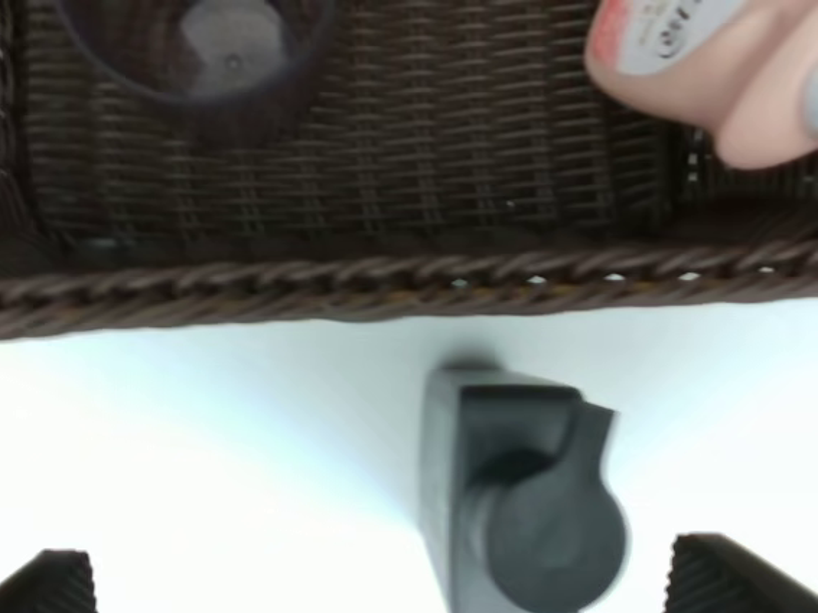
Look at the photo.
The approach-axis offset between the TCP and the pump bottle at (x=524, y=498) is 5.8 centimeters.
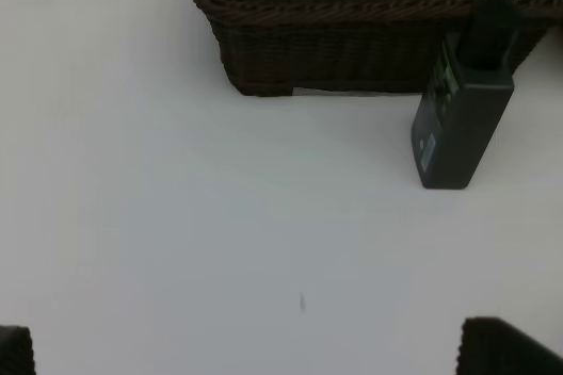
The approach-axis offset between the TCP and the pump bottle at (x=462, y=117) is 30.1 centimeters.
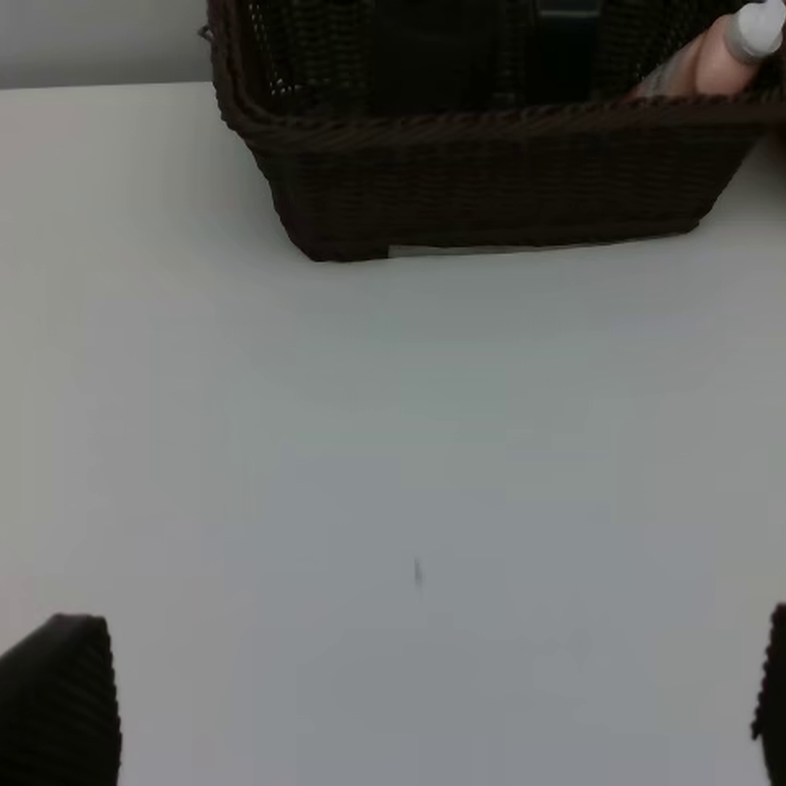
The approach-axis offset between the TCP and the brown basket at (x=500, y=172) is 39.4 centimeters.
